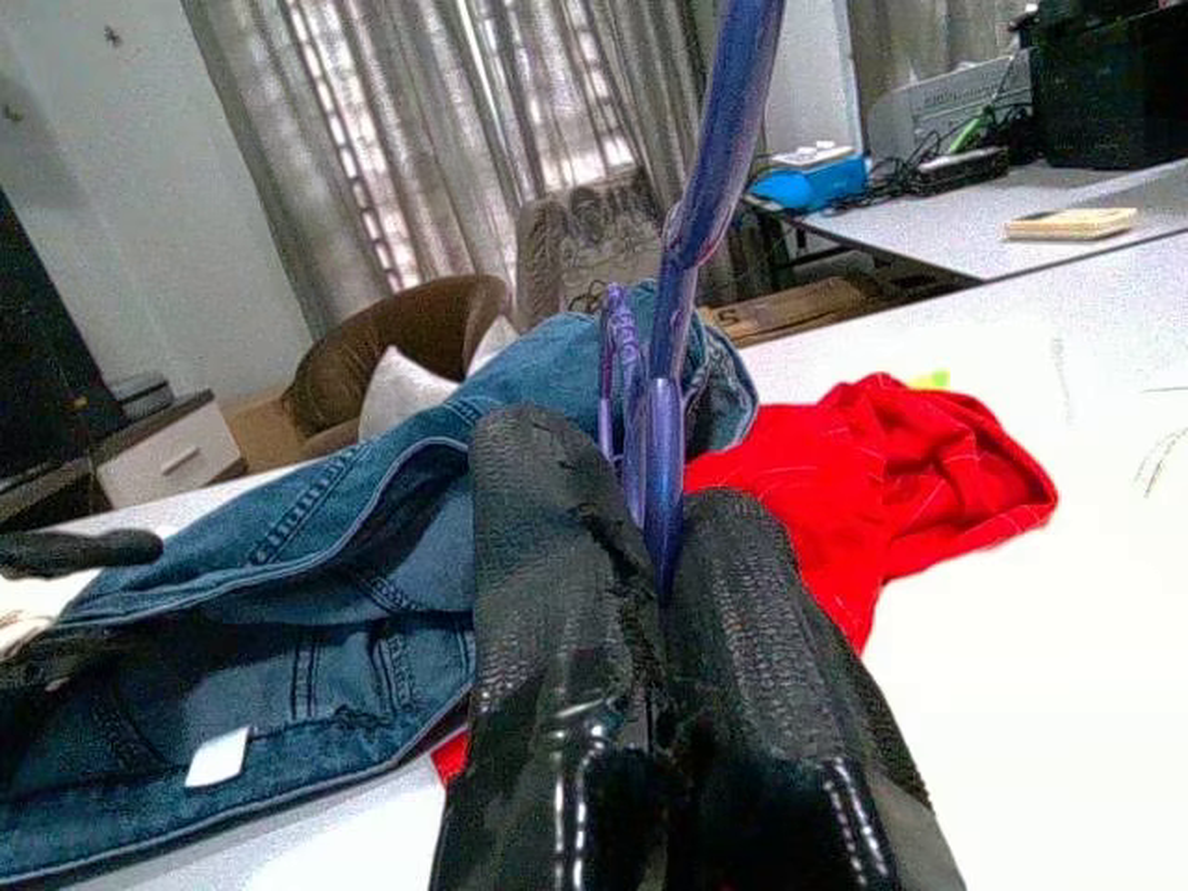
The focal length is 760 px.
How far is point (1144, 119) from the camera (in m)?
0.908
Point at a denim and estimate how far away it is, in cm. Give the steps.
Pixel: (303, 617)
Edge pixels: (240, 497), (392, 765)
Size in pixels = sqrt((392 - 240)**2 + (765 - 497)**2) = 308 px
Real size ~ 13.9 cm
Distance = focal length * real size / size in pixels = 760 * 13.9 / 308 = 34.3 cm
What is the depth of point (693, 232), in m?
0.071
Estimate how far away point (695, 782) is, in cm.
5.9
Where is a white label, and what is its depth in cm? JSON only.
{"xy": [216, 761], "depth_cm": 31.8}
